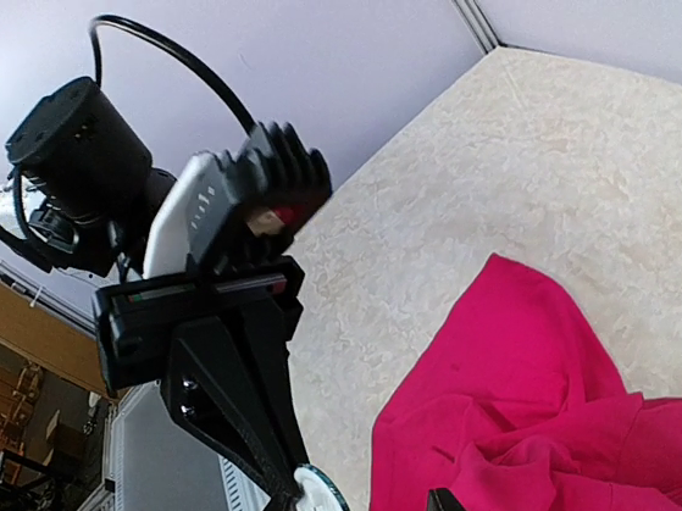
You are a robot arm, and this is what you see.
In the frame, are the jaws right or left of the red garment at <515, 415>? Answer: Left.
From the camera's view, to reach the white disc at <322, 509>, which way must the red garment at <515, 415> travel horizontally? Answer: Left.
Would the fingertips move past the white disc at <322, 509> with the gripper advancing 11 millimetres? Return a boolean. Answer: False
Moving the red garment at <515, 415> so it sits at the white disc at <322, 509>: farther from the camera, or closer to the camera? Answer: Closer.
